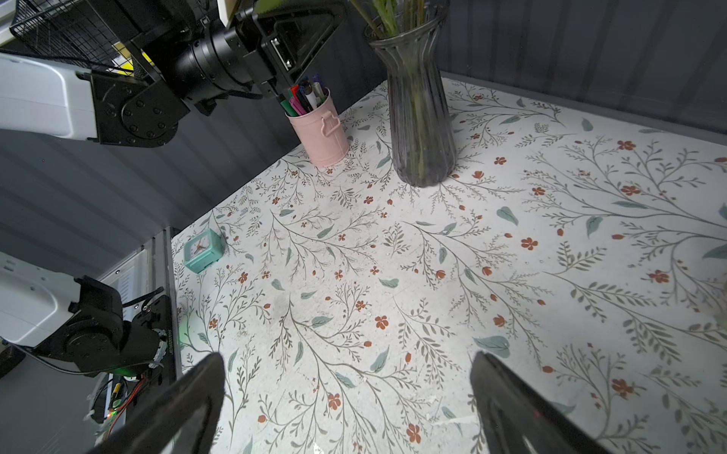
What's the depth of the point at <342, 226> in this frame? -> Somewhere near 0.429 meters.
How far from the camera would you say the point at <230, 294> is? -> 0.425 meters or so.
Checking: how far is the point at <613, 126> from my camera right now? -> It's about 0.363 meters away.
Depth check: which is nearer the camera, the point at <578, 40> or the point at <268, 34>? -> The point at <268, 34>, it seems.
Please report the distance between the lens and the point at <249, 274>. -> It's roughly 0.435 meters from the lens.
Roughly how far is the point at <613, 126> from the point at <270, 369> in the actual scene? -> Around 0.569 meters, point to point.
